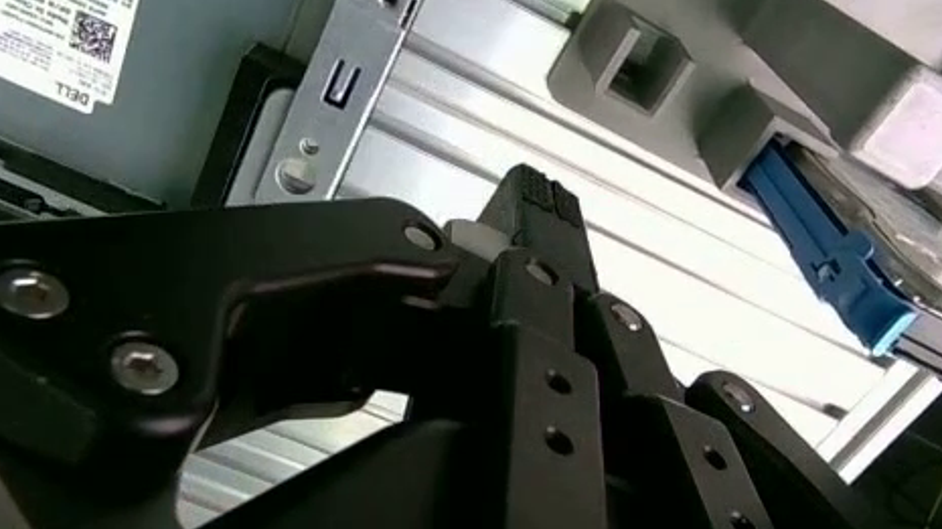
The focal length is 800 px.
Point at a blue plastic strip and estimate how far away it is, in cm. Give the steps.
Position in the image: (831, 254)
Edges: (802, 273), (850, 229)
Size in pixels = √((850 − 802)² + (273 − 229)²) = 65 px
Actual size ≈ 2.1 cm
Depth = focal length × actual size ÷ size in pixels = 800 × 2.1 ÷ 65 = 25.8 cm
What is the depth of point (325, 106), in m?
0.19
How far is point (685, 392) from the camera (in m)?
0.12
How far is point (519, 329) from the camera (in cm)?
10.1
